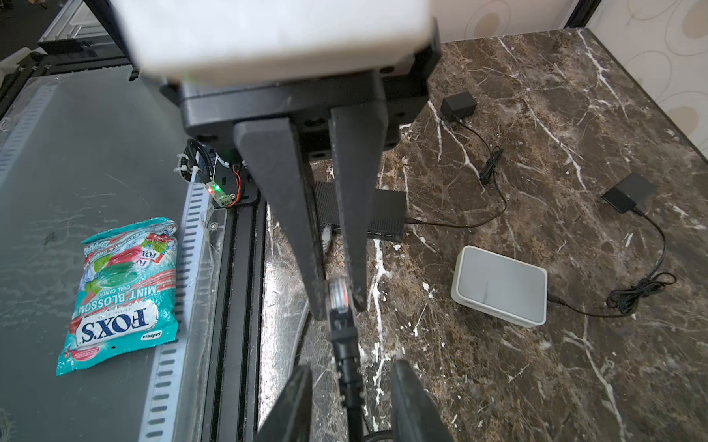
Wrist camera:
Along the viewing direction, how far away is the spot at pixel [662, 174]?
Roughly 42.1 cm from the viewpoint.
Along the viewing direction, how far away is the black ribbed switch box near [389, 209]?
Roughly 37.3 cm from the viewpoint.
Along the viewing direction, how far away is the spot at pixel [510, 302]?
Roughly 31.8 cm from the viewpoint.
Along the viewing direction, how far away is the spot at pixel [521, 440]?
Roughly 27.5 cm from the viewpoint.
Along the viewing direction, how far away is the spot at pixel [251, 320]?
Roughly 34.1 cm from the viewpoint.
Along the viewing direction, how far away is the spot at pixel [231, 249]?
Roughly 38.7 cm from the viewpoint.
